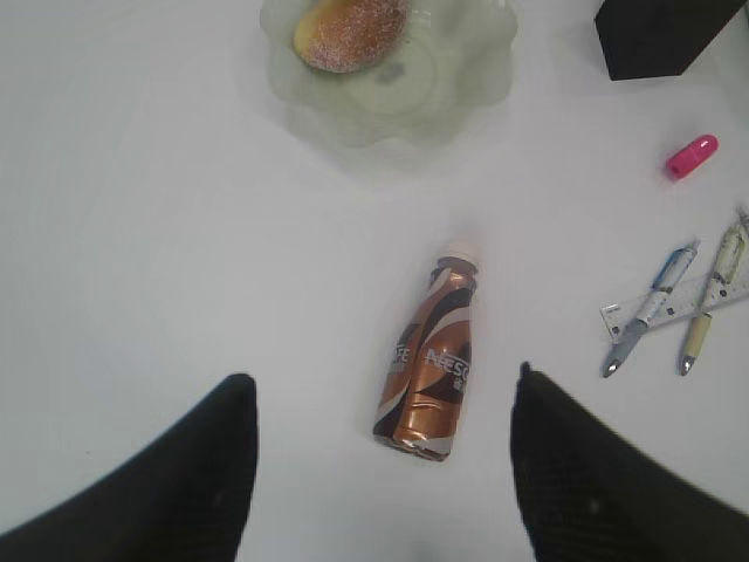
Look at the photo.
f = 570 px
Is my end effector aligned on the bread inside 3.4 centimeters? Format: JSON
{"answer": false}

What side-to-side motion aligns the claw with the white pen @ [682, 258] (centimetres)? Format: JSON Use signs: + is right.
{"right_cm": 25.4}

How far is the bread in front of your fingers, counting only the gripper's forward direction (centimetres)? Format: JSON
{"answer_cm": 41.9}

How much farther forward along the gripper's axis is the white pen @ [682, 258] than the fingertips (centimetres)? Format: JSON
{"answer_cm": 35.8}

